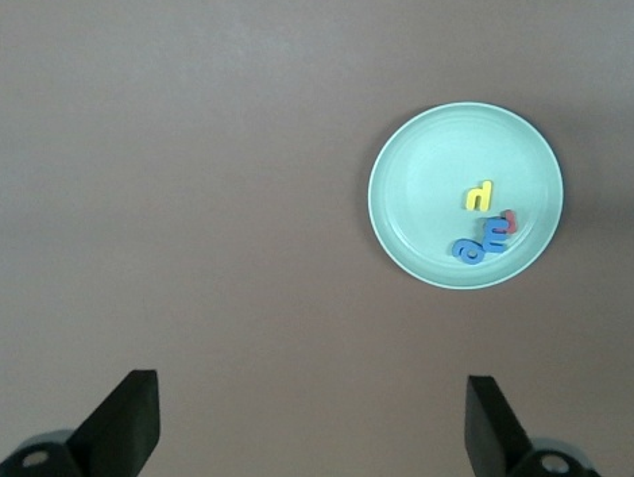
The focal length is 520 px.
finger alignment to the small lowercase letters near [491, 227]:
Right: 16.4 centimeters, then up: 0.1 centimeters.
fingertips to the round pale mint-green plate near [412, 238]:
42.9 centimeters.
